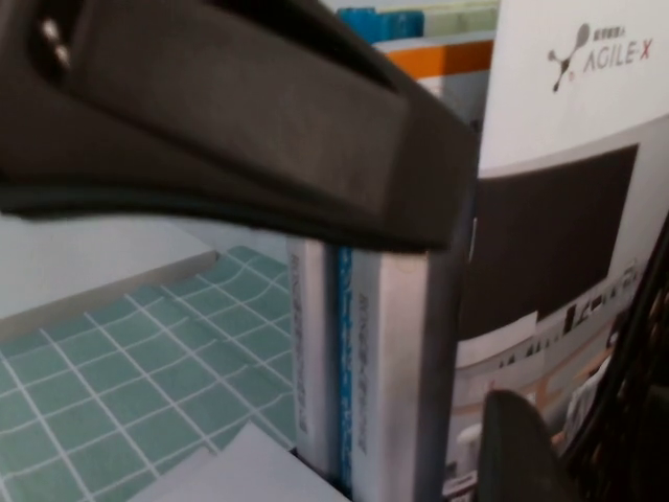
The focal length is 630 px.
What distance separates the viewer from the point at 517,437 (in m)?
0.093

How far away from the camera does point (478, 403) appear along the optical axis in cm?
19.3

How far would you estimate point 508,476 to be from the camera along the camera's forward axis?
0.083 meters

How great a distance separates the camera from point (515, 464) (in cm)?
8.6
